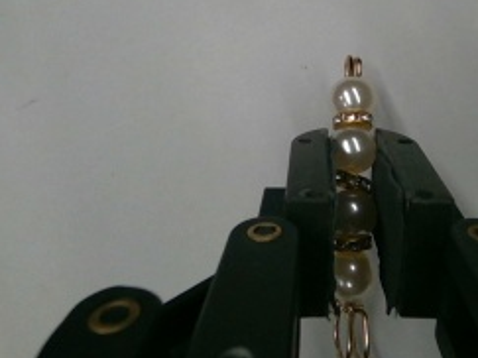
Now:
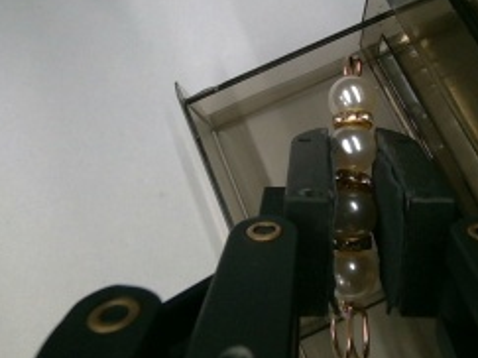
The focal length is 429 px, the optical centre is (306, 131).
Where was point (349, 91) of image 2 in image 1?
moved
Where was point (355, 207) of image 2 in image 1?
moved
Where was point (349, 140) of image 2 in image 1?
moved
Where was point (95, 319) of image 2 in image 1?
on the gripper
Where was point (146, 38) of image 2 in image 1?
out of view
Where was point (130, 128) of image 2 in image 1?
out of view
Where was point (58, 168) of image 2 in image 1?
out of view
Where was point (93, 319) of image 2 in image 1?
on the gripper
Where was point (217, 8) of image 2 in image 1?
out of view
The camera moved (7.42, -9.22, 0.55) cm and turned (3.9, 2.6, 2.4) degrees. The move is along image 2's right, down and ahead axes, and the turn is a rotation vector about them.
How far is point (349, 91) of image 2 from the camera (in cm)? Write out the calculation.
Match in image 1: it moved, so can't triangulate
Estimated depth ≈ 8.5 cm
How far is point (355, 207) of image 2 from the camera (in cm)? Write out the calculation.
Match in image 1: it moved, so can't triangulate
Estimated depth ≈ 8.4 cm
